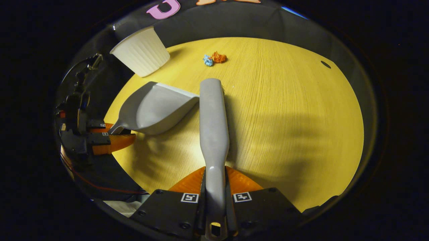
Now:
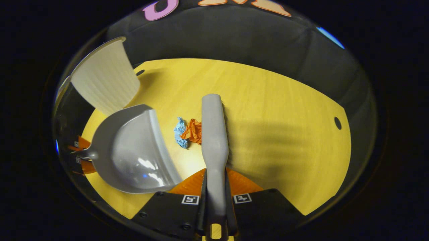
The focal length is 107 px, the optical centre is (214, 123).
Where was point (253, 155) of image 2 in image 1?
[252, 61]
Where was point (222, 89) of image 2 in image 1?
[229, 45]
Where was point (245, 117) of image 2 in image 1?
[244, 51]
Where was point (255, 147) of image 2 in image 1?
[252, 59]
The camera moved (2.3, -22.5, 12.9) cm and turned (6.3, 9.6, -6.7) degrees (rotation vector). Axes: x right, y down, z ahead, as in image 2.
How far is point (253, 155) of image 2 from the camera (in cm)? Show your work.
Match in image 1: (252, 61)
Lens distortion: too large to triangulate
Estimated depth ≈ 16.4 cm
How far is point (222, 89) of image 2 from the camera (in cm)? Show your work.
Match in image 1: (229, 45)
Lens distortion: too large to triangulate
Estimated depth ≈ 24.3 cm
